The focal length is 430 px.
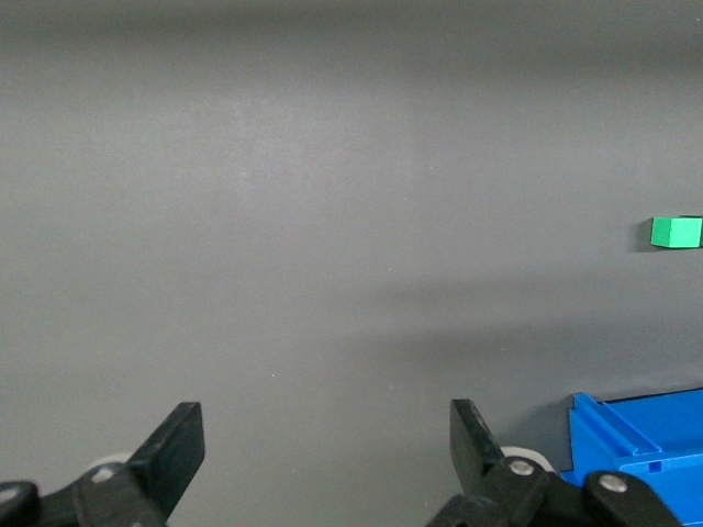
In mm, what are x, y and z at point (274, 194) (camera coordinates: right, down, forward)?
(-101, -92, 533)

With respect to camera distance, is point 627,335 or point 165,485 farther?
point 627,335

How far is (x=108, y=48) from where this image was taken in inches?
19.92

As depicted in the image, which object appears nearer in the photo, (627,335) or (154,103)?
(154,103)

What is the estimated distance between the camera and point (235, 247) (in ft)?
1.783

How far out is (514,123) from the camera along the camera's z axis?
0.519 meters

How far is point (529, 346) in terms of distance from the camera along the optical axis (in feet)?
1.844

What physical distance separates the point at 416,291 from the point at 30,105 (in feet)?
1.739

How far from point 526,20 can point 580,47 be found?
73 mm

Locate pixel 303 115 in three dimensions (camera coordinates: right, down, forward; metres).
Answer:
(-0.062, -0.186, 0.518)

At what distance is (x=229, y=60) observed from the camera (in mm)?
508

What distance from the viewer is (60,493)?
108 millimetres

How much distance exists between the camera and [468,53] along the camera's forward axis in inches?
19.96

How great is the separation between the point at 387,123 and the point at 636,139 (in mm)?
310

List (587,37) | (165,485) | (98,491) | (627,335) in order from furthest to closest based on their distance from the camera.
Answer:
(627,335) > (587,37) > (165,485) > (98,491)

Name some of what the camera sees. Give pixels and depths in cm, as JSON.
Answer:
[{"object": "green cube", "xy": [676, 232], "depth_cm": 50.6}, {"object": "blue bin", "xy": [637, 433], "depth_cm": 46.6}]

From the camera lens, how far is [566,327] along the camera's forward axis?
0.558 metres

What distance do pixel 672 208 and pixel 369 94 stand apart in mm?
408
